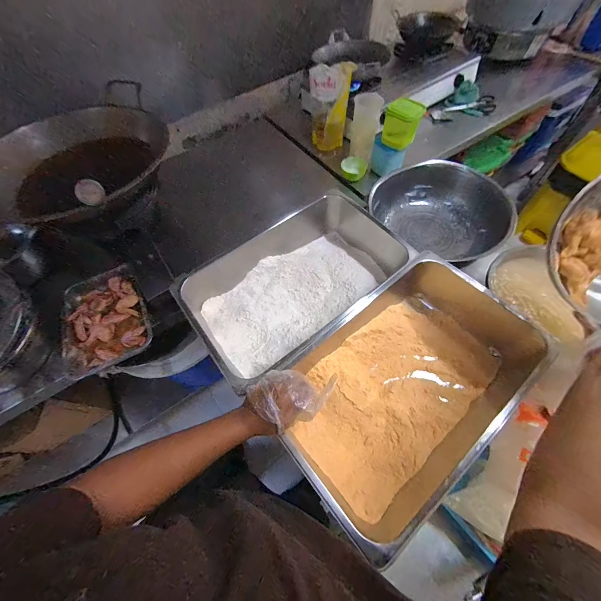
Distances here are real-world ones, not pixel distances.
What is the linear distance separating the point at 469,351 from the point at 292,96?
1527 mm

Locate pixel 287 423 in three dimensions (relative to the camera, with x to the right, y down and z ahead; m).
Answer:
(-0.022, 0.207, 0.459)

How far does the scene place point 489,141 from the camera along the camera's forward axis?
1.514 metres

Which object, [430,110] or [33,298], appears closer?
[33,298]

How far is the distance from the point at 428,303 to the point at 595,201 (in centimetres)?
35.8

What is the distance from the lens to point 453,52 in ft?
3.862

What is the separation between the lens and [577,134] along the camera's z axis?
65.53 inches

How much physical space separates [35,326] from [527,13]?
2.051 meters

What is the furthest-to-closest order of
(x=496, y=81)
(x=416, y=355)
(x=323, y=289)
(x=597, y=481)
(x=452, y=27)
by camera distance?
(x=496, y=81) → (x=452, y=27) → (x=323, y=289) → (x=416, y=355) → (x=597, y=481)

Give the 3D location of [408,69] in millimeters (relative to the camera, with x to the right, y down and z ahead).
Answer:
(481, -1028, 1214)

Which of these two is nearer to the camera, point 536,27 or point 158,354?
point 158,354

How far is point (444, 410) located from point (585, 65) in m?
1.993

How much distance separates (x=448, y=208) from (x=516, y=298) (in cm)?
35.0

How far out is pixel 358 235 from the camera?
2.684ft

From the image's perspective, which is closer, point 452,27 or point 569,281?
point 569,281

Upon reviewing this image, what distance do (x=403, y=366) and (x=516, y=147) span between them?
1.843 metres

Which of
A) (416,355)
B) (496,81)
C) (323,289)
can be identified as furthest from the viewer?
(496,81)

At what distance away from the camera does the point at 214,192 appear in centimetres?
89.0

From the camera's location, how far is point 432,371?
0.660 meters

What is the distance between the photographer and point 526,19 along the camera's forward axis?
1.138m

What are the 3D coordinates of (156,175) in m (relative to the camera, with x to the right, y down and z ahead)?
(-0.414, -0.360, 0.787)

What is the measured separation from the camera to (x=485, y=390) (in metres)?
0.606

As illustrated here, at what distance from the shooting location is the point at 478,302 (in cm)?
65.7
